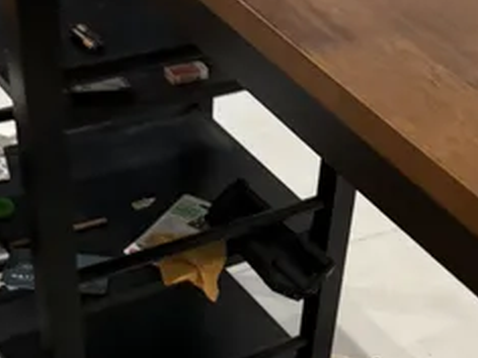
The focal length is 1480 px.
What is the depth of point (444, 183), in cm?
135.8
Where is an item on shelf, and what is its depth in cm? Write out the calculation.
Location: (272, 245)
Edges: (219, 195), (316, 288)
Span in the image = √((316 - 219)² + (288 - 195)²) = 134 px
Real span ≈ 22.5 cm
Distance from the camera = focal length · real span / span in the image = 1480 · 22.5 / 134 = 248.5 cm
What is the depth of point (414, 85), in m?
1.426
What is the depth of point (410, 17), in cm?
150.5
